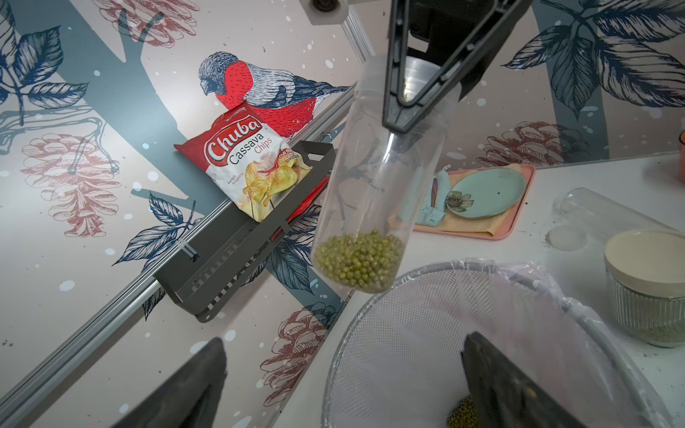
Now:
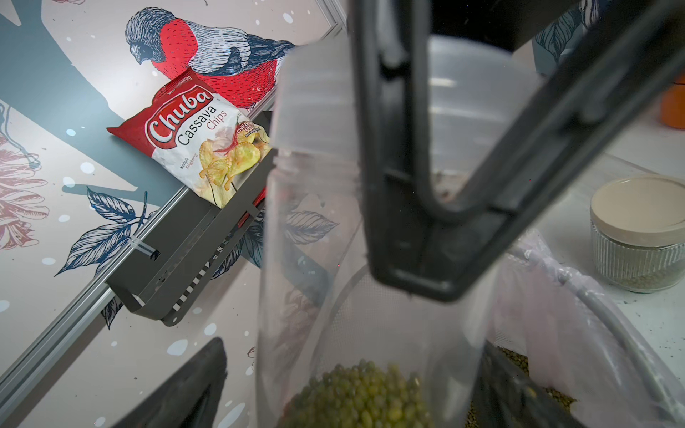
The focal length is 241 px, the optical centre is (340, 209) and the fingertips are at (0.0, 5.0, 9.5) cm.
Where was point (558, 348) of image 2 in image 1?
[566, 377]
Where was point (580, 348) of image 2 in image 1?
[582, 373]
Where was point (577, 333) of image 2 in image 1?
[578, 358]
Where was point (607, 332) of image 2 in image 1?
[602, 355]
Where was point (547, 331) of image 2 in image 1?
[555, 360]
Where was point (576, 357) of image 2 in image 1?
[580, 383]
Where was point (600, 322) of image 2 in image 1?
[597, 346]
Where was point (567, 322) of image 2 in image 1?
[570, 349]
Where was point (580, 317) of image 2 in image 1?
[580, 343]
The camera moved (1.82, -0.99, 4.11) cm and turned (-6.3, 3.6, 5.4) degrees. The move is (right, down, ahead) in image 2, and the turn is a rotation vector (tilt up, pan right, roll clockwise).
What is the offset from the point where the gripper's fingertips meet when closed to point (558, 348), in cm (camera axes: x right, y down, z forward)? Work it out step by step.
Match in image 1: (566, 377)
Lens distortion: small
Corrected for the turn = (566, 377) rotated by (6.3, -3.6, -5.4) degrees = (539, 314)
Shift in y = 314 - 348 = -34 px
Pixels from centre = 314 - 209 = 105 px
Depth = (focal length * move down - pixels from centre * move ahead) / shift = (241 * (-0.99) - 105 * 4.11) / (-34) = (-238.59 - 431.55) / (-34) = -670.14 / (-34) = 19.7 cm
Right of the camera ~ 17.8 cm
Down from the camera ~ 10.7 cm
Offset = (right, down, depth) - fingertips = (17.8, 10.7, 19.7) - (0.0, 5.0, 9.5) = (17.8, 5.7, 10.2) cm
Between the fingers? no
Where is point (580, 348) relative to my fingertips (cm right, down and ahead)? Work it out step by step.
Match in image 1: (582, 373)
Lens distortion: small
Corrected for the turn = (582, 373) rotated by (6.3, -3.6, -5.4) degrees = (552, 309)
Shift in y = 309 - 348 = -39 px
Pixels from centre = 309 - 209 = 100 px
Depth = (focal length * move down - pixels from centre * move ahead) / shift = (241 * (-0.99) - 100 * 4.11) / (-39) = (-238.59 - 411) / (-39) = -649.59 / (-39) = 16.7 cm
Right of the camera ~ 16.7 cm
Down from the camera ~ 9.1 cm
Offset = (right, down, depth) - fingertips = (16.7, 9.1, 16.7) - (0.0, 5.0, 9.5) = (16.7, 4.1, 7.2) cm
Between the fingers? no
